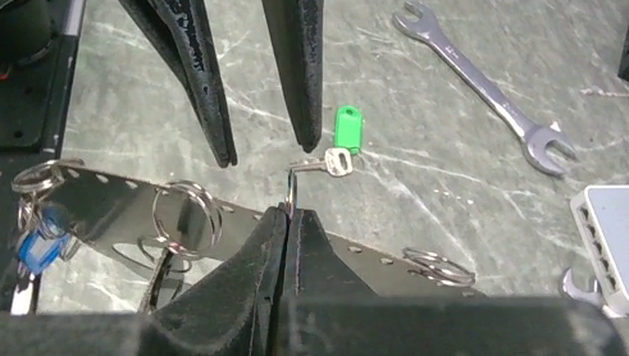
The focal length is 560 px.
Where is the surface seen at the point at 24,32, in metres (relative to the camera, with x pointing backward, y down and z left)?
(-0.403, -0.107, 0.214)

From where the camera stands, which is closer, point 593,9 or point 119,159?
point 119,159

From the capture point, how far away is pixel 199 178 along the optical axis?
1.390 ft

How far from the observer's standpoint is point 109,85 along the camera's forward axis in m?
0.449

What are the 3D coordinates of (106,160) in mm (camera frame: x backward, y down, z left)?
(-416, -13, 156)

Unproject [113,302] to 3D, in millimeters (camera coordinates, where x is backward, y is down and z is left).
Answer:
(-366, 82, 132)

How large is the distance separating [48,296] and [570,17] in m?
0.586

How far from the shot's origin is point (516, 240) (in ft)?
1.489

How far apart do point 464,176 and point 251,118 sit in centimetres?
18.7

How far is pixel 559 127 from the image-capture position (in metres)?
0.527

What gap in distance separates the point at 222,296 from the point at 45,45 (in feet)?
1.357

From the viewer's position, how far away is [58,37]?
1.473 ft

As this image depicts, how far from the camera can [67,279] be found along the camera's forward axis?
1.207ft

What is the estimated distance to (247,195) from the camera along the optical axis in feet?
1.396

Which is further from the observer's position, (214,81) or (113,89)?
(113,89)

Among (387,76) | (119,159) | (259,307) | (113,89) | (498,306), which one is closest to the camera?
(498,306)

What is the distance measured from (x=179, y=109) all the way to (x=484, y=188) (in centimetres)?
26.4

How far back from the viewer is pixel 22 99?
1.362 feet

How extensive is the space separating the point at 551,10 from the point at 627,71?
0.105 m

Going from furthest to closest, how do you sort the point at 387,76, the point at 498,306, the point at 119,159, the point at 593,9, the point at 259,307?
the point at 593,9 → the point at 387,76 → the point at 119,159 → the point at 259,307 → the point at 498,306

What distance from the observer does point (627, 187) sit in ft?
1.560

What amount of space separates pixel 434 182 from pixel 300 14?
0.347 meters

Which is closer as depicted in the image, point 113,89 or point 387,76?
point 113,89
